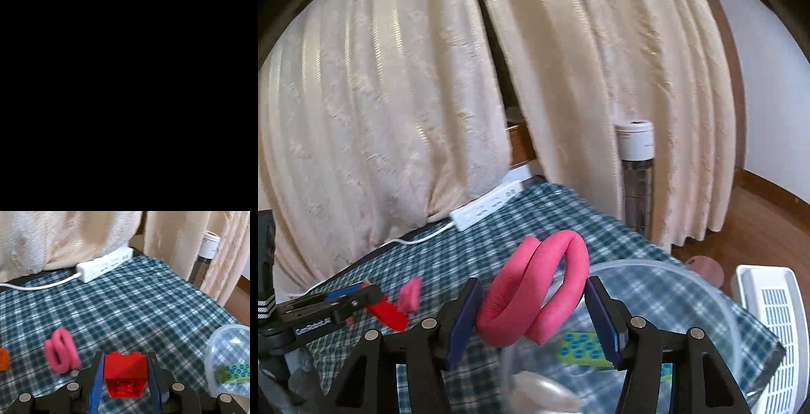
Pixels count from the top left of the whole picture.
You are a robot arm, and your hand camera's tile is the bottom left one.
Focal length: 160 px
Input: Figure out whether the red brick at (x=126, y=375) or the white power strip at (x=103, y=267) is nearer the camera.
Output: the red brick
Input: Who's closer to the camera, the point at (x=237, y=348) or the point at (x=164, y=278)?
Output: the point at (x=237, y=348)
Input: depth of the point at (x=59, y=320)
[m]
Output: 0.291m
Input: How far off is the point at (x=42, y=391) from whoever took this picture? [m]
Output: 0.191m
